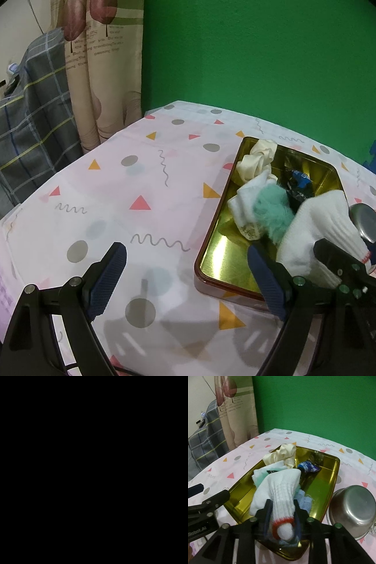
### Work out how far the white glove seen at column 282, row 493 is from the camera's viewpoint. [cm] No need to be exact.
approx. 11 cm

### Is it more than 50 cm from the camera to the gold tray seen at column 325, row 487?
no

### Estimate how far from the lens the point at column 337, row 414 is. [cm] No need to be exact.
approx. 28 cm

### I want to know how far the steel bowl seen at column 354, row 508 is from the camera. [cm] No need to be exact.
approx. 11 cm

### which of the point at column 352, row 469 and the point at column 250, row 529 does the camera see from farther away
the point at column 352, row 469

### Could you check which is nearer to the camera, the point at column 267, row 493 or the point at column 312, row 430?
the point at column 267, row 493

